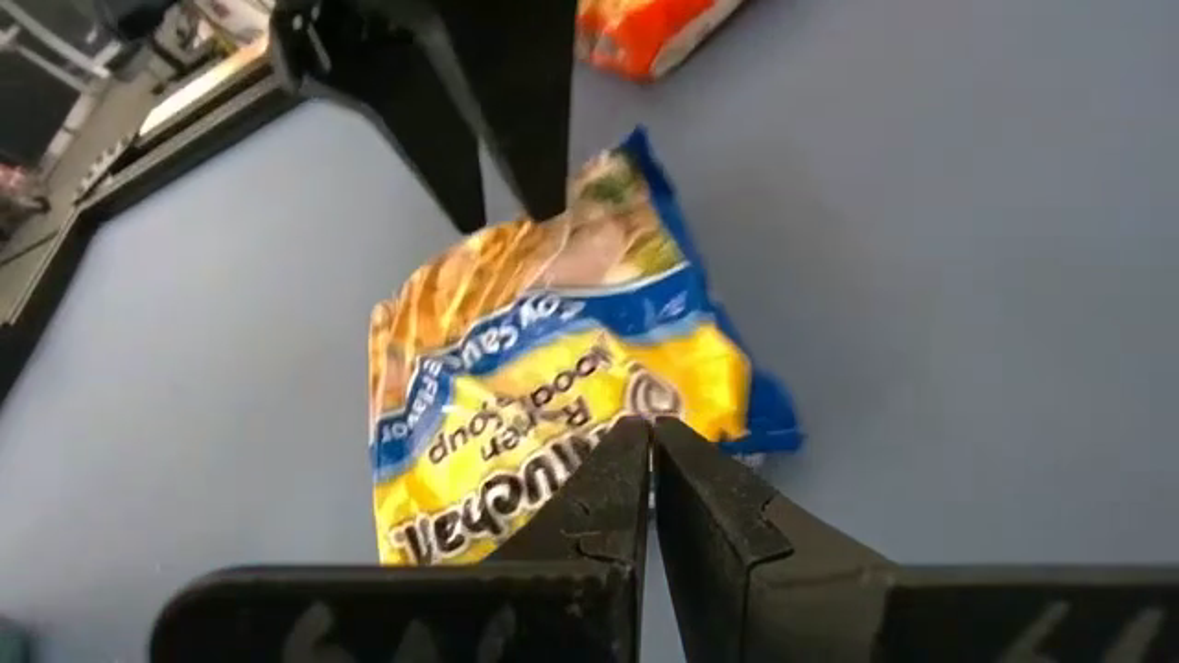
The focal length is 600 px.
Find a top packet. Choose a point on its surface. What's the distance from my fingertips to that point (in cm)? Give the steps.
Where the fingertips would meet: at (650, 441), depth ≈ 11.0 cm
Top packet: at (549, 332), depth ≈ 15.7 cm
Forward = object depth − fingertip depth = 15.7 − 11.0 = 4.7 cm
Right of the fingertips ≈ -2.2 cm
Down from the fingertips ≈ -2.0 cm
Distance = √(forward² + right² + down²) = √(4.7² + (-2.2)² + (-2.0)²) = 5.6 cm
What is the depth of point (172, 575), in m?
0.241
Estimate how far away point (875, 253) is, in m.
0.161
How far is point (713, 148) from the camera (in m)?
0.208
